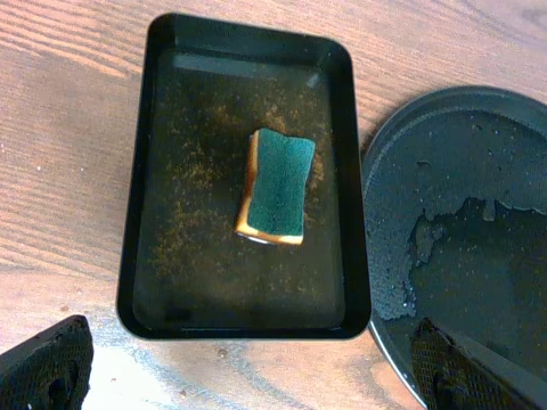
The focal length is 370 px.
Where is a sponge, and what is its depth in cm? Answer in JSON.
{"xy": [277, 186], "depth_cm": 30.1}
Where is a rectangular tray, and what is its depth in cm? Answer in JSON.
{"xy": [141, 228], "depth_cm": 29.5}
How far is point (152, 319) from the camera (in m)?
0.28
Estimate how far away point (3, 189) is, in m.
0.28
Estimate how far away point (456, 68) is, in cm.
42.6
